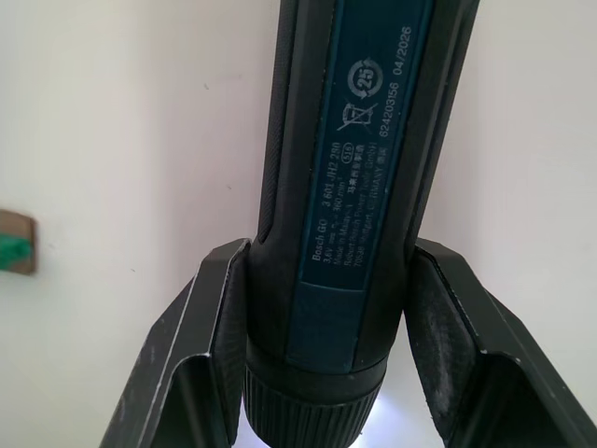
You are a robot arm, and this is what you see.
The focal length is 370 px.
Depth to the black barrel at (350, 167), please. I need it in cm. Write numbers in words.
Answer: six centimetres
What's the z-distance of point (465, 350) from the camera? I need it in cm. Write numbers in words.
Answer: six centimetres
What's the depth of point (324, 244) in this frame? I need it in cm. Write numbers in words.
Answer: seven centimetres
